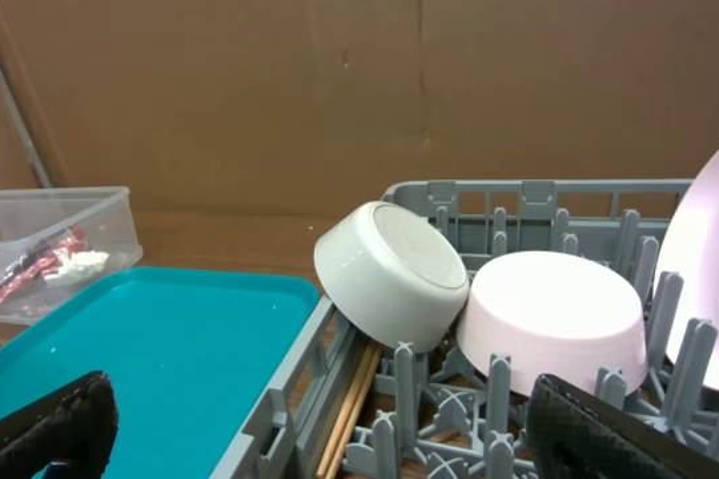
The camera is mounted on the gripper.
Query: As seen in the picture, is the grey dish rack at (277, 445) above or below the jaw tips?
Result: below
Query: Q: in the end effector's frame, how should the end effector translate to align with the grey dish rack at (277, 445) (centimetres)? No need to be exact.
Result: left by 2, then down by 11
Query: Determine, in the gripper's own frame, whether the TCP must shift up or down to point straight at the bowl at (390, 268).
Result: down
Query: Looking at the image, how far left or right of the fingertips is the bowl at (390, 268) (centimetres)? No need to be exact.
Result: right by 4
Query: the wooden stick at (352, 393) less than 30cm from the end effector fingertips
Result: yes
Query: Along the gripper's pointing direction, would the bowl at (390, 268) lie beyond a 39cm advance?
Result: no
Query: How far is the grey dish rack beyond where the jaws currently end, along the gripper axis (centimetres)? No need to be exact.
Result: 8
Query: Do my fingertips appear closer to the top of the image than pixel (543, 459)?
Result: yes
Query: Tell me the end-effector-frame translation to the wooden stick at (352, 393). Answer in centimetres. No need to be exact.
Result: right by 2, then down by 15, then forward by 16
